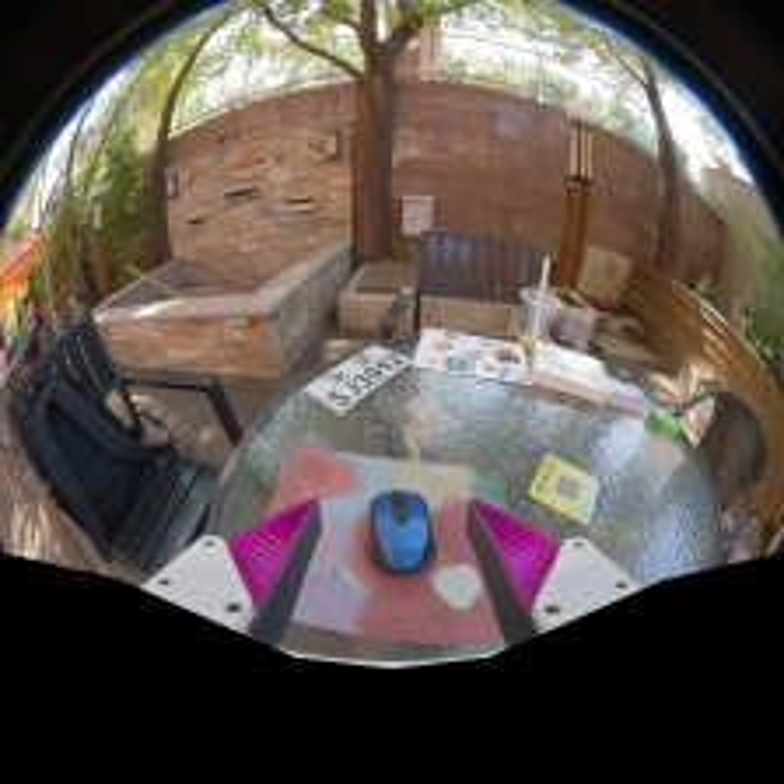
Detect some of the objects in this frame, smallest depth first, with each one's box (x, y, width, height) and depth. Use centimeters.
1. colorful mouse pad: [266, 448, 242, 196], 22.1 cm
2. blue computer mouse: [368, 490, 70, 84], 26.2 cm
3. yellow QR code card: [528, 455, 70, 70], 32.6 cm
4. white license plate: [304, 346, 106, 70], 47.6 cm
5. white box: [532, 340, 77, 66], 48.0 cm
6. plastic cup: [522, 287, 42, 56], 56.0 cm
7. sticker sheet: [413, 329, 119, 56], 56.1 cm
8. black chair: [378, 228, 161, 112], 111.9 cm

